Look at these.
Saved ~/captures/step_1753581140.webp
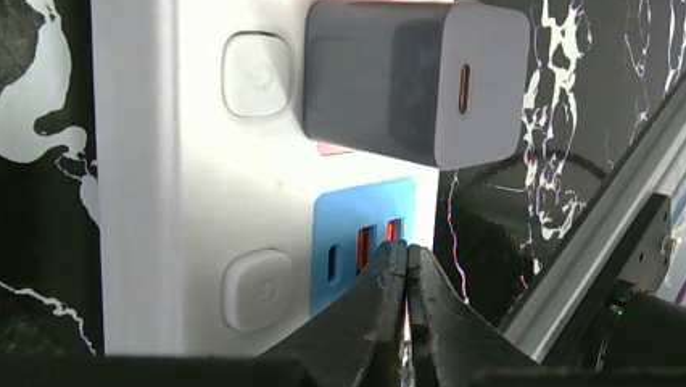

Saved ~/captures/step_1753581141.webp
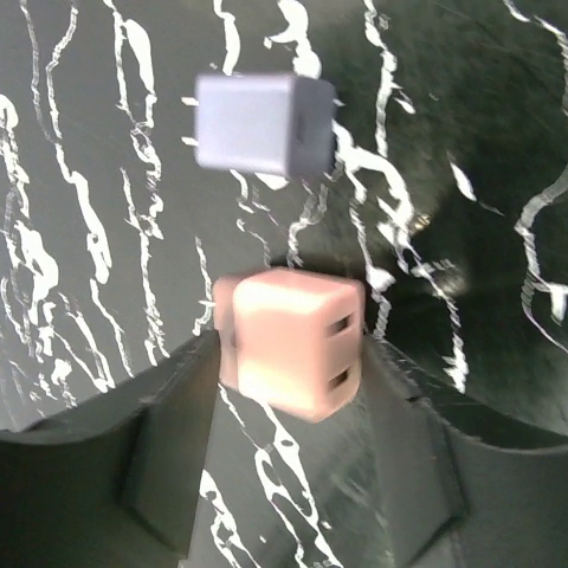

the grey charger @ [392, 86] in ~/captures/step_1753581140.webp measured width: 3 centimeters
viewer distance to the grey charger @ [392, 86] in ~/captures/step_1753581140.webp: 11 centimeters
